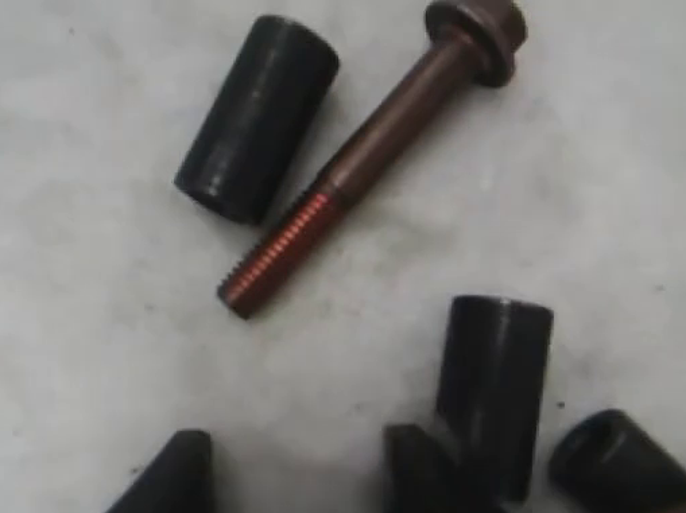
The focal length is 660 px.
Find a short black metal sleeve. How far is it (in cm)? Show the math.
Pixel: (493, 392)
Opposite edges: (478, 476), (503, 298)
Apparent size = √((503 - 478)² + (476 - 298)²) = 180 px
Real size ≈ 3.1 cm
Depth = focal length · real size / apparent size = 660 · 3.1 / 180 = 11.4 cm
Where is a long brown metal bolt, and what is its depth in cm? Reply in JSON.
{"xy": [369, 155], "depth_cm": 12.1}
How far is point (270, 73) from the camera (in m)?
0.117
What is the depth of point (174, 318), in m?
0.129
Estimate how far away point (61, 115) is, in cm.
13.1
